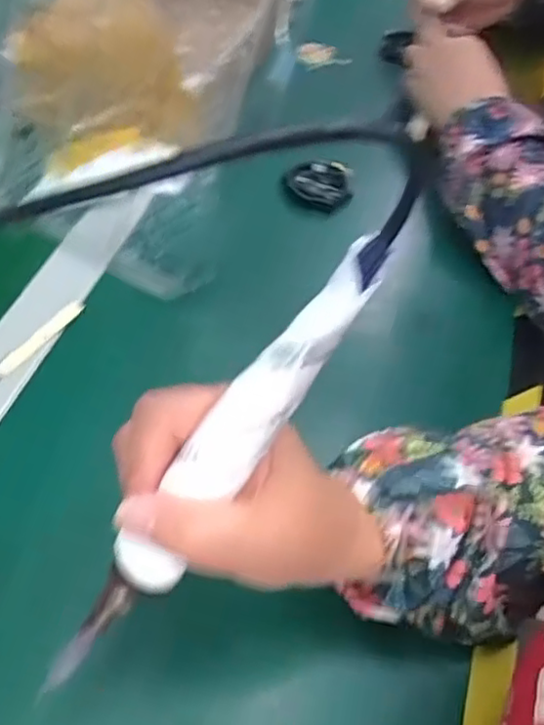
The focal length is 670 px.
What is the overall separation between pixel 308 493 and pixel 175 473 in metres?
0.07

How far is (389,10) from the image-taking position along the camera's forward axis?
0.79m

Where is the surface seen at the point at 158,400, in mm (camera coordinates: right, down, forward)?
(-41, 14, 240)

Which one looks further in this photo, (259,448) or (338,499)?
(338,499)

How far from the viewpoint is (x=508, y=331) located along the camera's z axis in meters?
0.49

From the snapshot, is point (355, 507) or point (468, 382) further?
point (468, 382)

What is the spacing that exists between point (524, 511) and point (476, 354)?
0.680 feet

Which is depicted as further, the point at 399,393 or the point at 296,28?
the point at 296,28

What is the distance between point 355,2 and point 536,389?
0.58 meters

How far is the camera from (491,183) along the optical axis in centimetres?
49.9

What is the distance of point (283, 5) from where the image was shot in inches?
28.61

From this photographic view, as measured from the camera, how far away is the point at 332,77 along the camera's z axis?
69.3 centimetres

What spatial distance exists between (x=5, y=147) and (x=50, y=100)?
3.96 inches

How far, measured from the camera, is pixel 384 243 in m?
0.21

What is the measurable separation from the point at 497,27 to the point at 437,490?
2.238ft

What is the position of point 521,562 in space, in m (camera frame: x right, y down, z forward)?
(0.115, 0.092, 0.313)

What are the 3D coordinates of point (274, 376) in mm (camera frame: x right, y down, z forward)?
(1, 5, 221)

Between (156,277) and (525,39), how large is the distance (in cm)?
62.8

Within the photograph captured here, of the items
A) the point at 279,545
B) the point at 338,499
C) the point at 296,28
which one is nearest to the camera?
the point at 279,545

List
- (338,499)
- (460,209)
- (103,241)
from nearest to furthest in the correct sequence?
1. (338,499)
2. (103,241)
3. (460,209)

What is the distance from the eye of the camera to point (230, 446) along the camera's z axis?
22.9 cm

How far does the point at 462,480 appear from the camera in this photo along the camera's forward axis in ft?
0.96

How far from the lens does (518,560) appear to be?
312mm
